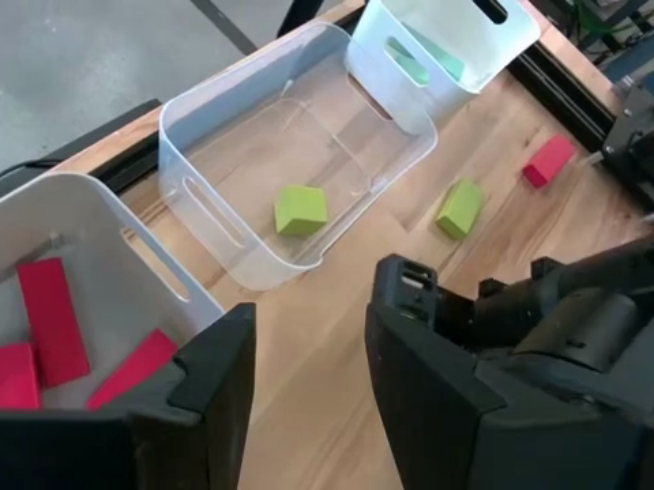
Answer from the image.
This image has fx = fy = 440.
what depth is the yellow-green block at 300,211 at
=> 333 millimetres
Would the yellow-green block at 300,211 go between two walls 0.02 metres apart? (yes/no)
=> No
